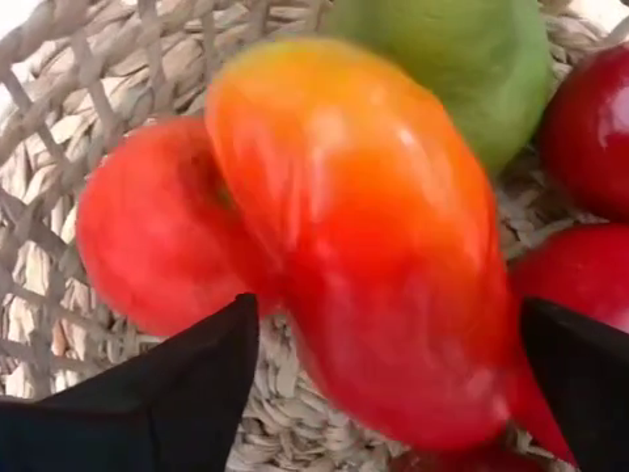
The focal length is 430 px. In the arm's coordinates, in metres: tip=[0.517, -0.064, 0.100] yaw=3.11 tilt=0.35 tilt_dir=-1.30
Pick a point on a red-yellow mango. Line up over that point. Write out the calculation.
Red-yellow mango: pixel (359, 236)
Spot straight below the gripper: (396, 311)
Offset right in the picture: about -0.008 m
Offset up in the picture: about 0.020 m
Picture right, in the arm's axes = (cos(yaw), sin(yaw)) = (cos(3.11), sin(3.11)) = (-1.000, 0.032)
Picture up, in the arm's axes = (-sin(yaw), cos(yaw)) = (-0.032, -1.000)
Move = offset right * picture right + offset up * picture up = -0.008 * (-1.000, 0.032) + 0.020 * (-0.032, -1.000) = (0.007, -0.020) m
Target = tip + move = (0.517, -0.064) + (0.007, -0.020) = (0.524, -0.084) m
Distance to move = sqrt(0.007^2 + (-0.020)^2) = 0.021 m
Lined up to begin with (within 0.02 m)? 0.021 >= 0.02, so no
